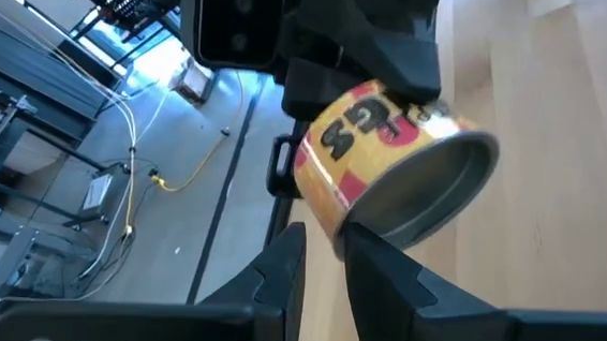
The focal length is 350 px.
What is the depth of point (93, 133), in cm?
419.2
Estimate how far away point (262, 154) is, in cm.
212.6
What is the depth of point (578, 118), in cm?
36.0
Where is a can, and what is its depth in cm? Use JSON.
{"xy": [394, 165], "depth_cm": 10.4}
